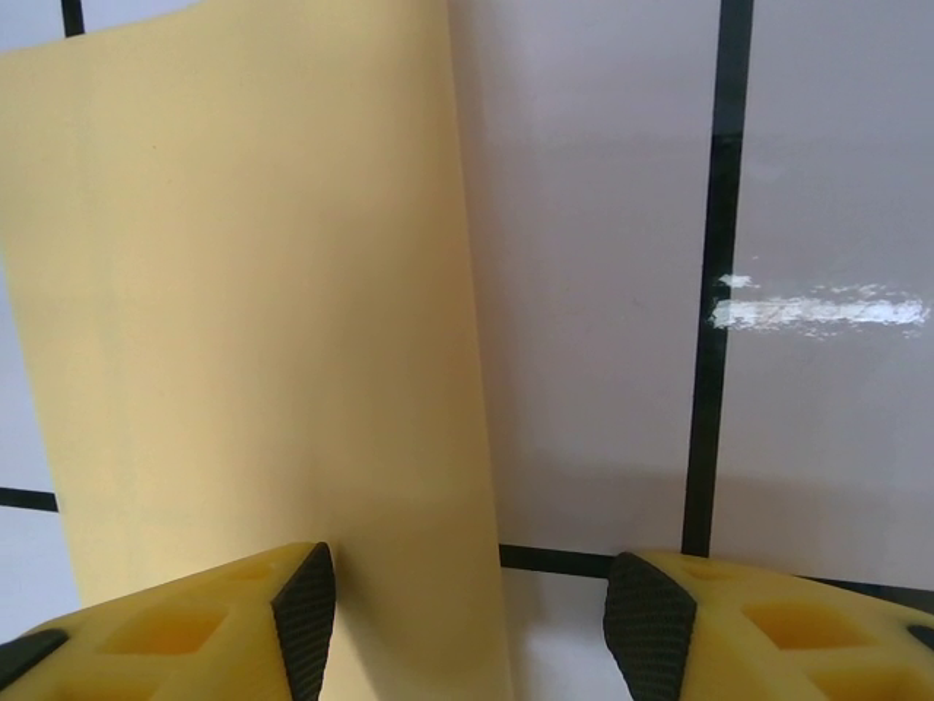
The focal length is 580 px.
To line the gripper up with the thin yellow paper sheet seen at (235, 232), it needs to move 3.6 cm to the left.
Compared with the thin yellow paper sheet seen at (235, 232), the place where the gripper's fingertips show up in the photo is lower.
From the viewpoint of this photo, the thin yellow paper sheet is 8.5 cm away.
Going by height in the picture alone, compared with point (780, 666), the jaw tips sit higher.
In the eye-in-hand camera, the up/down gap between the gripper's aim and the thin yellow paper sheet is 5.1 cm up.
